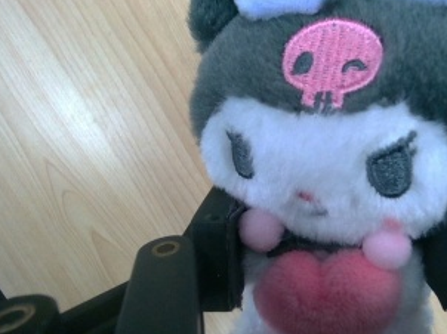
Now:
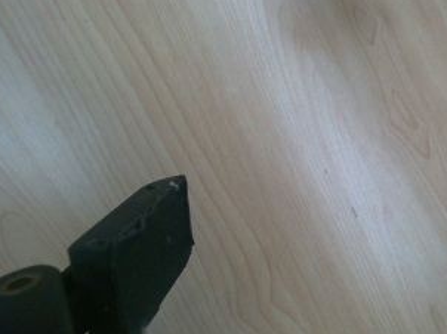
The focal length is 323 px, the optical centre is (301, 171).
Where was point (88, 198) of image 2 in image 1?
[122, 180]
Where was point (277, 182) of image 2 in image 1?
hidden
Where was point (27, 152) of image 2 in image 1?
[75, 144]
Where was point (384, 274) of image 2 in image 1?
hidden
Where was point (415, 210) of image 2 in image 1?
hidden
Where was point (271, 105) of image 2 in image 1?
hidden
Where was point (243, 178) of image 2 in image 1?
hidden
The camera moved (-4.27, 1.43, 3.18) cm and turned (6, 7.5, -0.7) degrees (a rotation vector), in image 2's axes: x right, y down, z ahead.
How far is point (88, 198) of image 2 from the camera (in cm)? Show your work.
Same point in image 1: (122, 180)
Lens distortion: small
Corrected for the turn = (122, 180) rotated by (-6, -7.5, 0.7) degrees = (60, 214)
Shift in x = 60 - 88 = -28 px
Pixels from centre = 60 - 301 = -241 px
Depth = (focal length * move right - pixels from centre * move ahead) / shift = (323 * (-4.27) - (-241) * 3.18) / (-28) = (-1379.21 - (-766.38)) / (-28) = -612.83 / (-28) = 21.9 cm
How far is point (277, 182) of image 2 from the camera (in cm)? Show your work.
Same point in image 1: hidden, so can't triangulate
Depth by eye ~ 23.9 cm
